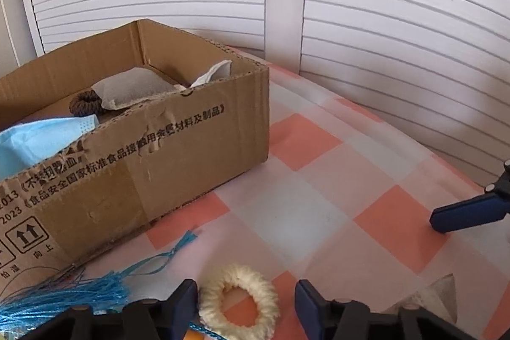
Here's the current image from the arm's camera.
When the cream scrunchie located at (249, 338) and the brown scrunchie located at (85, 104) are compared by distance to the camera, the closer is the cream scrunchie.
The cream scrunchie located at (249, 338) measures 4.3cm across.
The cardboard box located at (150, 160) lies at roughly 16.1cm from the camera.
